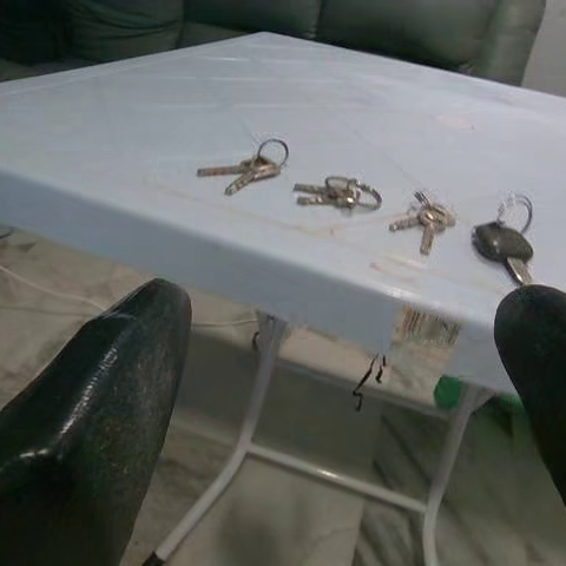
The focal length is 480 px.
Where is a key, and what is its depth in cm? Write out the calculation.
Pixel: (498, 242)
Opposite edges: (478, 226), (526, 263)
Apparent size = √((526 - 478)² + (263 - 226)²) = 61 px
Physical size ≈ 3.7 cm
Distance from the camera = focal length · physical size / apparent size = 480 · 3.7 / 61 = 29.1 cm
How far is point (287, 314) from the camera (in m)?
0.27
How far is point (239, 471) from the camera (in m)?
0.91
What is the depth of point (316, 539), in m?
0.84
